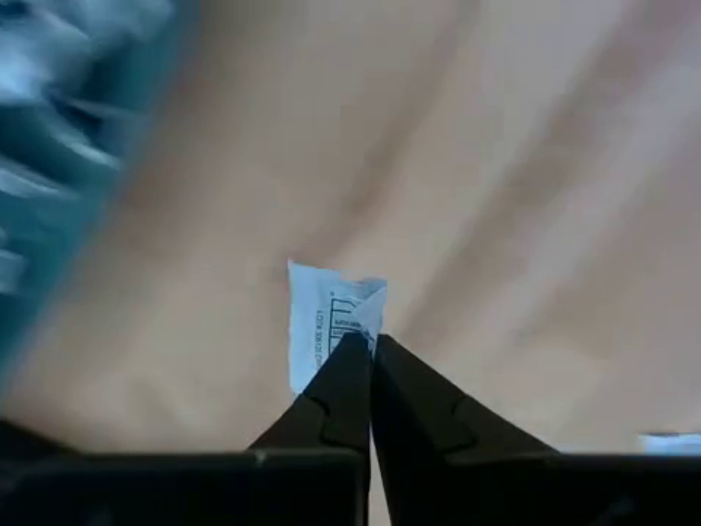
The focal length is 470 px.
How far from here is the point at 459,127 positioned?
17.0 centimetres

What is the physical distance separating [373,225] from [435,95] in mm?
52

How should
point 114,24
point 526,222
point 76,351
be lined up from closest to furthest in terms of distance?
point 114,24, point 526,222, point 76,351

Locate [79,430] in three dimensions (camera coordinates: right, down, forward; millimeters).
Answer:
(-145, 90, 242)

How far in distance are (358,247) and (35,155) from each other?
0.128 metres

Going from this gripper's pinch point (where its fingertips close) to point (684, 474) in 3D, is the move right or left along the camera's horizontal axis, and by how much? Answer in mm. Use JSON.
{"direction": "right", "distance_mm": 21}

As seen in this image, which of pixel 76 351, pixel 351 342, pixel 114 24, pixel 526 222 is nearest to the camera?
pixel 351 342

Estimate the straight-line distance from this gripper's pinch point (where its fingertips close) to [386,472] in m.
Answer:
0.029

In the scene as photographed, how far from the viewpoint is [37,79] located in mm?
153

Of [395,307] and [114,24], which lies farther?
[395,307]

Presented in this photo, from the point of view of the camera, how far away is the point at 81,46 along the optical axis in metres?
0.151

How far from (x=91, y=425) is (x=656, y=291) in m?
0.274

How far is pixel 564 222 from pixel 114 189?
175 millimetres

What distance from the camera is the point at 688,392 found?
0.218 meters

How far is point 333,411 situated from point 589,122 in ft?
0.488

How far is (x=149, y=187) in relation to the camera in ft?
0.596

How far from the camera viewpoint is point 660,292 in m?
0.196

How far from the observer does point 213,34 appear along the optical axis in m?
0.158

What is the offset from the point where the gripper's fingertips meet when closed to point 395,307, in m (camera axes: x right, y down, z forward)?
(0.015, -0.001, 0.092)

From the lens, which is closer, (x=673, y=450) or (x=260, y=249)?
(x=260, y=249)

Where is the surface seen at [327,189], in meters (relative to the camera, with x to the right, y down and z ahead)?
(-0.009, -0.028, 0.180)

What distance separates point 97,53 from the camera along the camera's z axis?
0.503 ft

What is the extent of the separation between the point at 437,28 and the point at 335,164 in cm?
5.6

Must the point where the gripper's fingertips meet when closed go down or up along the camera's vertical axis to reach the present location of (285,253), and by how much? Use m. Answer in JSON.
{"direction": "up", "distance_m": 0.024}

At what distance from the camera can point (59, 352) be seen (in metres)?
0.219

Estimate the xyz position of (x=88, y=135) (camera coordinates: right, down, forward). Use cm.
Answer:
(-9.6, -4.7, 16.7)

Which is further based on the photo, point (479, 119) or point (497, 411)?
point (497, 411)
